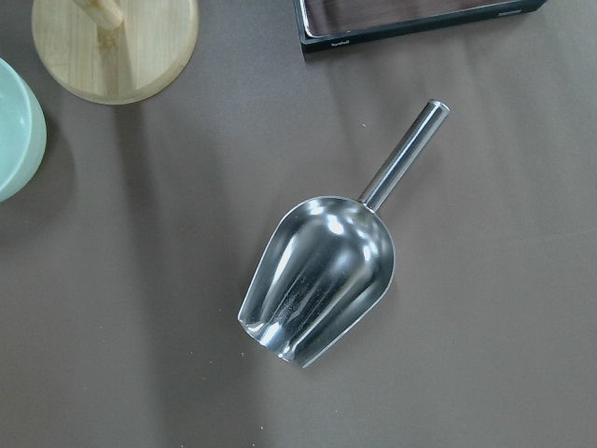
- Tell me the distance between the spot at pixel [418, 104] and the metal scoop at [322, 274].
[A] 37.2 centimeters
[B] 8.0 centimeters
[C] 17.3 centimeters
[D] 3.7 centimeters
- [C] 17.3 centimeters
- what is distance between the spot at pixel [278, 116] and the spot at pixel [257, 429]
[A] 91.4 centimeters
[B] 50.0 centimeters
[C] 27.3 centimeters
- [C] 27.3 centimeters
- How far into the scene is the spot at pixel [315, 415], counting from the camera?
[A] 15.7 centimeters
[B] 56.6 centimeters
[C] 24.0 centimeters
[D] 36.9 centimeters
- [D] 36.9 centimeters
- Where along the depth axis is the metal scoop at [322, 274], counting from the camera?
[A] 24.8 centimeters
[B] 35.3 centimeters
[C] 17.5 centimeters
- [B] 35.3 centimeters
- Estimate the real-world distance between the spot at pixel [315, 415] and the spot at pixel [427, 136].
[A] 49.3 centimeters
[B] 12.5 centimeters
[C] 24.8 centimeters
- [C] 24.8 centimeters
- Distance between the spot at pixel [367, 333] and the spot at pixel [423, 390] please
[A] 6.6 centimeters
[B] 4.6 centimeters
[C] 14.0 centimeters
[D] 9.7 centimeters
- [A] 6.6 centimeters
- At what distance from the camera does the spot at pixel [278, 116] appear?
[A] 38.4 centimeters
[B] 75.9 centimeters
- [A] 38.4 centimeters
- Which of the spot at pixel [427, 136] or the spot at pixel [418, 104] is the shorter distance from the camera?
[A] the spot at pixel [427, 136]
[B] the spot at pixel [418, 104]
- [A] the spot at pixel [427, 136]
